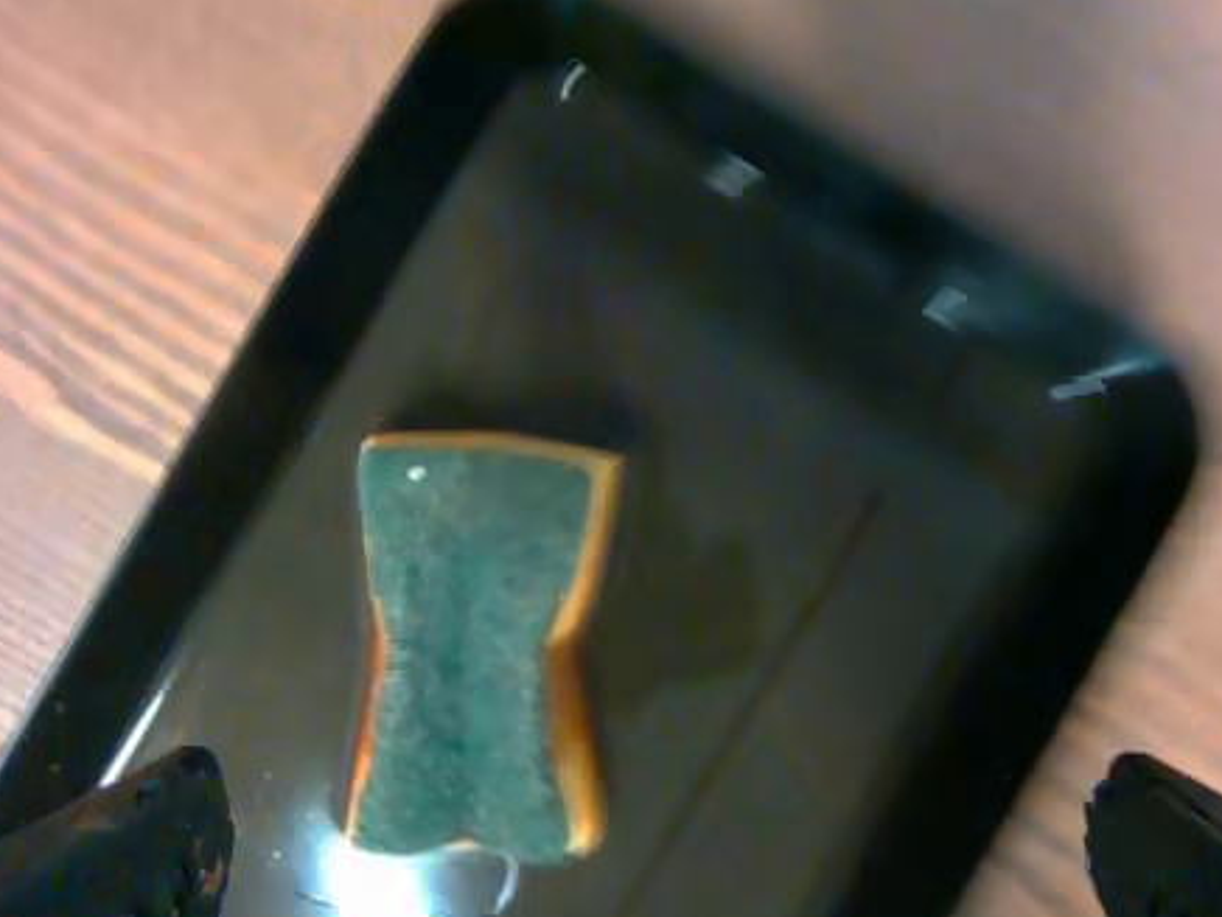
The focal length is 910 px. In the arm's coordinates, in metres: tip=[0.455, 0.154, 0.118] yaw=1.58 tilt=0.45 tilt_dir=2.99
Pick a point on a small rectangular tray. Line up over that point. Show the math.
Small rectangular tray: pixel (934, 534)
Going straight down, the gripper lands at: (615, 612)
Offset right in the picture ≈ 0.079 m
Offset up in the picture ≈ 0.019 m
Picture right, in the arm's axes = (cos(yaw), sin(yaw)) = (cos(1.58), sin(1.58)) = (-0.009, 1.000)
Picture up, in the arm's axes = (-sin(yaw), cos(yaw)) = (-1.000, -0.009)
Move = offset right × picture right + offset up × picture up = 0.079 × (-0.009, 1.000) + 0.019 × (-1.000, -0.009) = (-0.020, 0.079) m
Goal = tip + move = (0.455, 0.154) + (-0.020, 0.079) = (0.435, 0.233) m
Length of the move = √((-0.020)² + 0.079²) = 0.081 m
Lined up before the move (within 0.02 m)? 0.081 ≥ 0.02, so no
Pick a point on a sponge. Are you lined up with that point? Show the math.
Sponge: pixel (480, 646)
Going straight down, the gripper lands at: (615, 612)
Offset right in the picture ≈ -0.029 m
Offset up in the picture ≈ -0.003 m
Picture right, in the arm's axes = (cos(yaw), sin(yaw)) = (cos(1.58), sin(1.58)) = (-0.009, 1.000)
Picture up, in the arm's axes = (-sin(yaw), cos(yaw)) = (-1.000, -0.009)
Move = offset right × picture right + offset up × picture up = -0.029 × (-0.009, 1.000) + (-0.003) × (-1.000, -0.009) = (0.003, -0.029) m
Goal = tip + move = (0.455, 0.154) + (0.003, -0.029) = (0.458, 0.125) m
Length of the move = √(0.003² + (-0.029)²) = 0.029 m
Lined up (within 0.02 m)? 0.029 ≥ 0.02, so no
